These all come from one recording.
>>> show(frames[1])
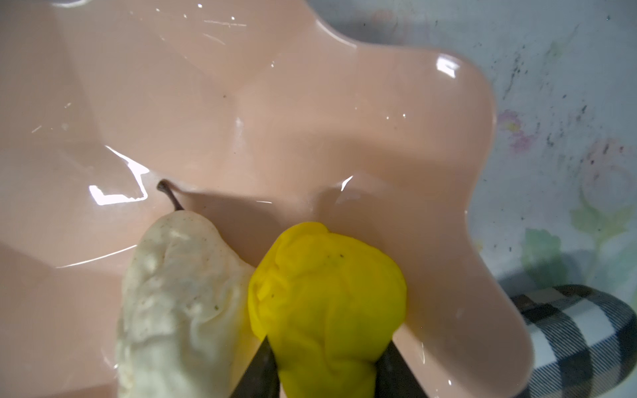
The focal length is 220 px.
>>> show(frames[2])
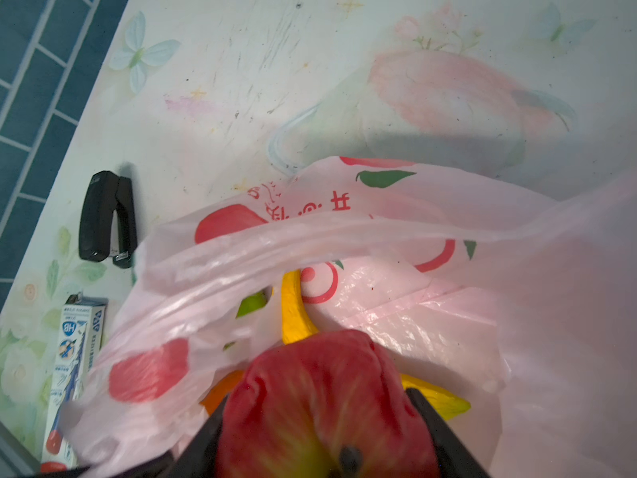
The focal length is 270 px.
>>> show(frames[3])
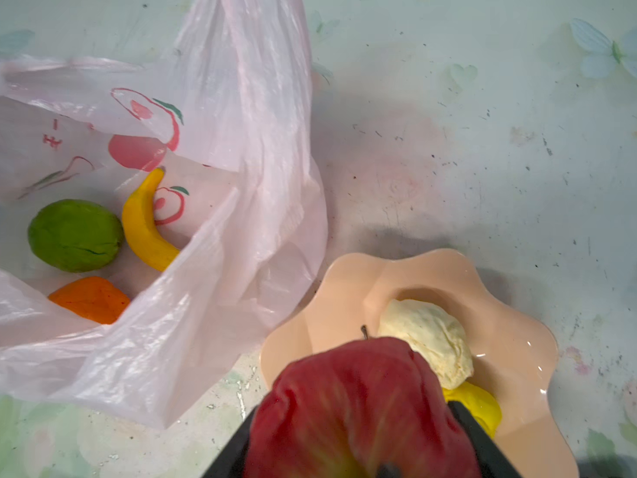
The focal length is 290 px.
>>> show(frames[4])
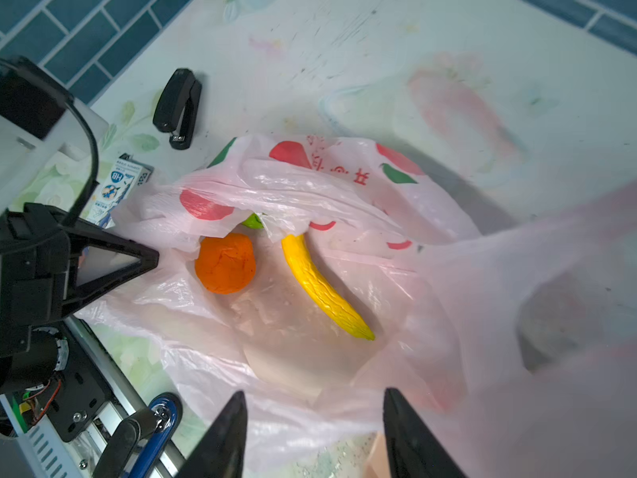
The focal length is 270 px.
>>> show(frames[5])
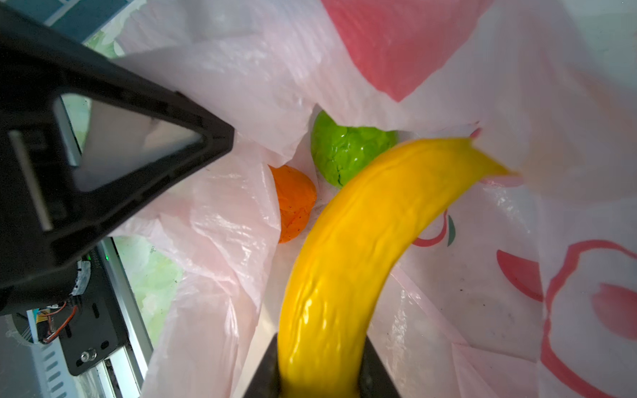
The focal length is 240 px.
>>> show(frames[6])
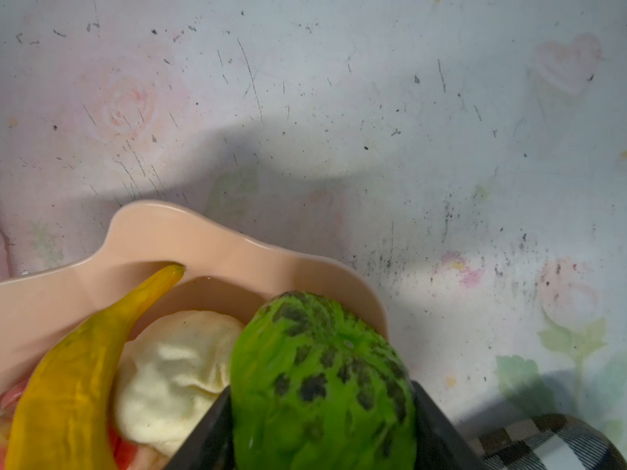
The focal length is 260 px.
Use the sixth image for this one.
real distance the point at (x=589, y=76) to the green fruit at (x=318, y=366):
23cm
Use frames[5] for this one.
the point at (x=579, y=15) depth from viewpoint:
22cm
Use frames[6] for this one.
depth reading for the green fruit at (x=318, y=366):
7cm
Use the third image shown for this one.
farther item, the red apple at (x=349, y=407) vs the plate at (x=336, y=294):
the plate
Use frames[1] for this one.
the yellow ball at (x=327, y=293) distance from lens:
8cm
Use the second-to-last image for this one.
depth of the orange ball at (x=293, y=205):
19cm
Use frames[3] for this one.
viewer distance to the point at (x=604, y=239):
28cm
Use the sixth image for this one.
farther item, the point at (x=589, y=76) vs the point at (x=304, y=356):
the point at (x=589, y=76)
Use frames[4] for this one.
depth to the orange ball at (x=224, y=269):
30cm
